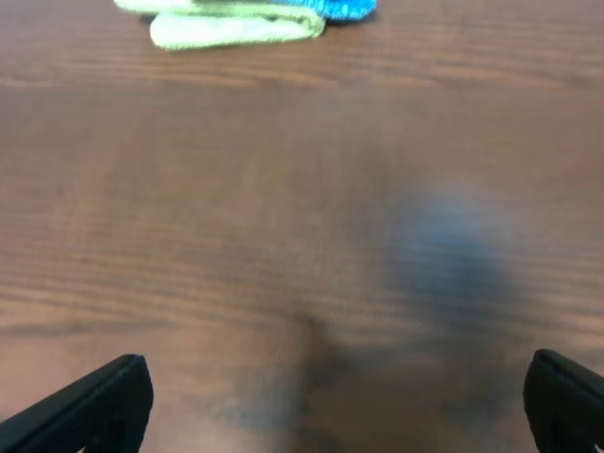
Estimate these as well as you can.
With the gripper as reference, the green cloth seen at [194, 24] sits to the left.
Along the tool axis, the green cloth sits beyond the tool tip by 10.8 inches.
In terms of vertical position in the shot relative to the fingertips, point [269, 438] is further down.
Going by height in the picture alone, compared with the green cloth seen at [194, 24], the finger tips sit lower.
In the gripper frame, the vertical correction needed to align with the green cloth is 2.9 inches up.
